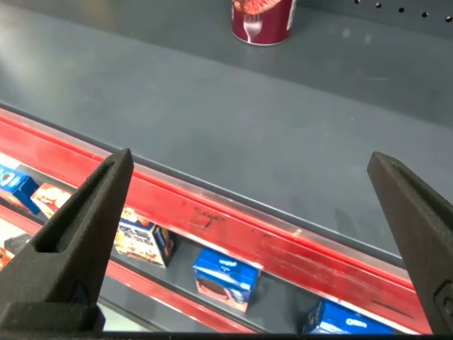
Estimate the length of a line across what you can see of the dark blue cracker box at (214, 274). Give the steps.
Actual span ~ 9.1 cm
Endpoints: (194, 266), (251, 290)
Span in the image = sqrt((251 - 194)**2 + (290 - 266)**2) = 62 px
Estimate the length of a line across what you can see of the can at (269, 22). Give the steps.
Actual span ~ 6.9 cm
Endpoints: (232, 22), (292, 22)
Span in the image = 292 - 232 = 60 px
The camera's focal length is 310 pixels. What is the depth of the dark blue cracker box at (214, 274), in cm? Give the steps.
Depth = focal length * actual span / span in the image = 310 * 9.1 / 62 = 45.5 cm
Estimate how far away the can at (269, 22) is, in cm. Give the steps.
Depth = focal length * actual span / span in the image = 310 * 6.9 / 60 = 35.6 cm
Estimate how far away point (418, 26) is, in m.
0.39
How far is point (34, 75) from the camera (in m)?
0.32
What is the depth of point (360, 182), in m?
0.26
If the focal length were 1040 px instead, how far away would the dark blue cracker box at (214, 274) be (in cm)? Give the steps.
Depth = focal length * actual span / span in the image = 1040 * 9.1 / 62 = 152.6 cm
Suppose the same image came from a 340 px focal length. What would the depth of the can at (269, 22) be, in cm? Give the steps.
Depth = focal length * actual span / span in the image = 340 * 6.9 / 60 = 39.1 cm
